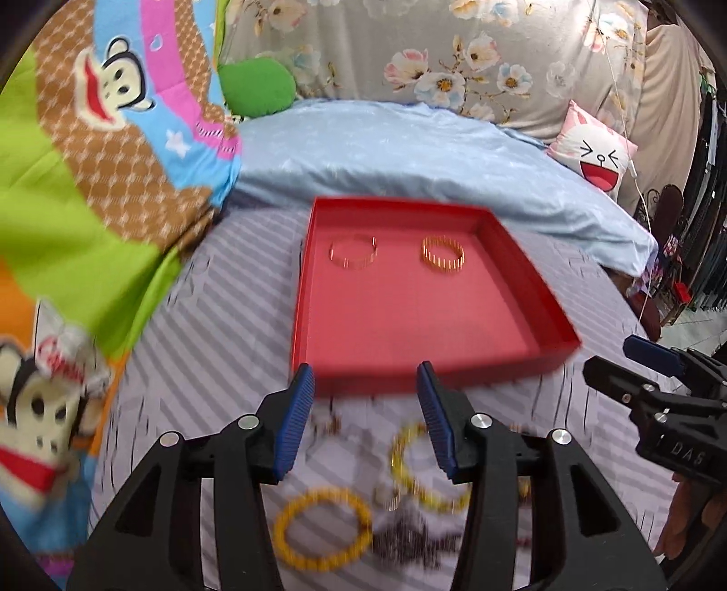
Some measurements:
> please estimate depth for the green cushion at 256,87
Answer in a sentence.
Along the camera's viewing axis, the green cushion at 256,87 is 28.9 inches out.
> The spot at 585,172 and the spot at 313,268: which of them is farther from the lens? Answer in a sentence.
Comparing the spot at 585,172 with the spot at 313,268, the object at greater depth is the spot at 585,172.
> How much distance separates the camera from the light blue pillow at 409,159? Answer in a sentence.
The scene depth at the light blue pillow at 409,159 is 19.8 inches.
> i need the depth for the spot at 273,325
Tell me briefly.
The spot at 273,325 is at a depth of 9.8 inches.
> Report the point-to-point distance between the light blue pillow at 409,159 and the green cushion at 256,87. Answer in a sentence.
The distance separating the light blue pillow at 409,159 and the green cushion at 256,87 is roughly 27.7 inches.
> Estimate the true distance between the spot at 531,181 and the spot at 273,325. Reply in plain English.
Straight-line distance, the spot at 531,181 to the spot at 273,325: 25.6 inches.
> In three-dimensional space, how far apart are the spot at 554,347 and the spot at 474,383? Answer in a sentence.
Measured in 3D, the distance from the spot at 554,347 to the spot at 474,383 is 4.0 inches.
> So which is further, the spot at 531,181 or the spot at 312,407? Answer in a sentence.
Looking at the spot at 531,181 and the spot at 312,407, the one further back is the spot at 531,181.
